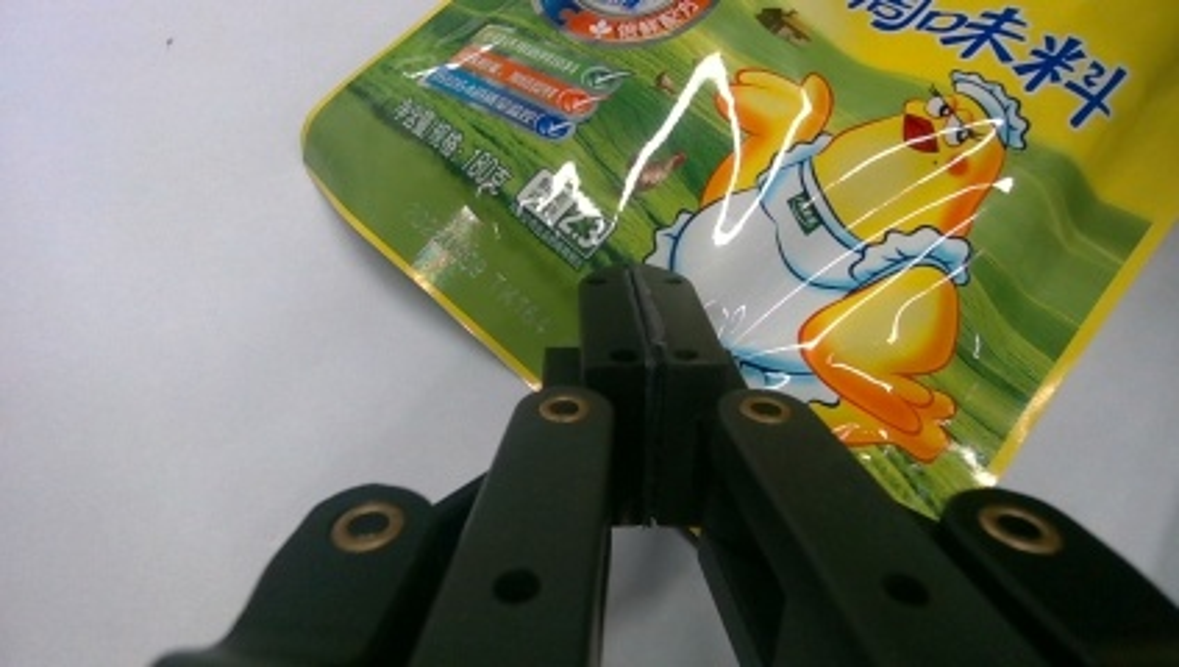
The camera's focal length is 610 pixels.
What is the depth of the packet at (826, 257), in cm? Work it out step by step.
True size ≈ 14.4 cm
Endpoints: (387, 257), (1147, 257)
Size in the image = 1147 − 387 = 760 px
Depth = focal length × true size ÷ size in the image = 610 × 14.4 ÷ 760 = 11.6 cm
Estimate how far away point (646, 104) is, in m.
0.12
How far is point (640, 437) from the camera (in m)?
0.08
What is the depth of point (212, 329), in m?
0.12
